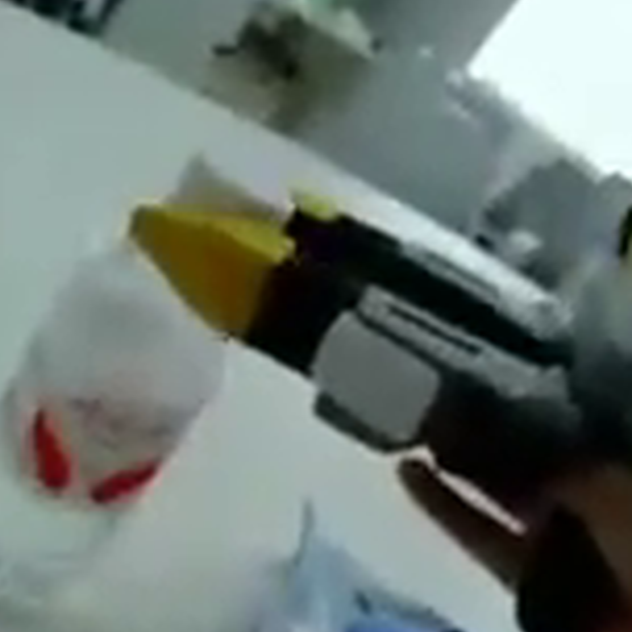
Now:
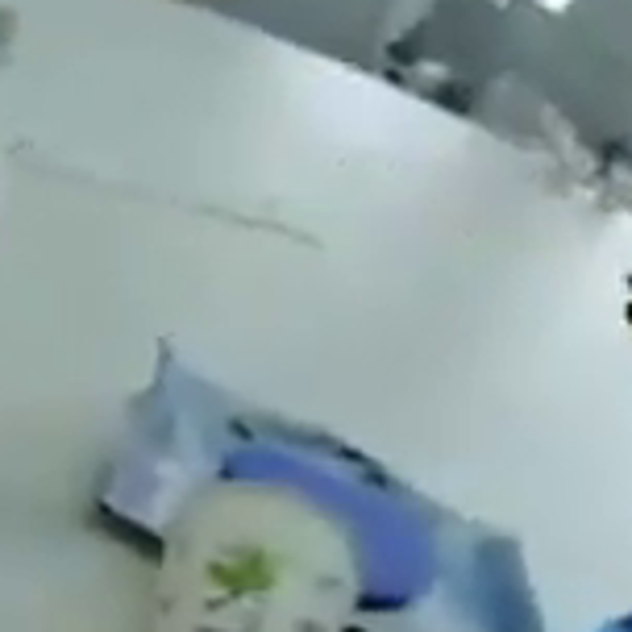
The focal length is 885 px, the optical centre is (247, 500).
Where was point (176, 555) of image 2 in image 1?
out of view
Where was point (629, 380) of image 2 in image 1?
out of view
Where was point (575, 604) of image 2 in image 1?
out of view
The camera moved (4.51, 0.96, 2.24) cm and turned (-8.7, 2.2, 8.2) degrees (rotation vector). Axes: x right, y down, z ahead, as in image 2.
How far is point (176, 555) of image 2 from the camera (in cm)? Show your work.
Same point in image 1: out of view, so can't triangulate
Depth ≈ 29.0 cm
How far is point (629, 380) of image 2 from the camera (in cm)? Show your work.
Same point in image 1: out of view, so can't triangulate
Depth ≈ 79.3 cm
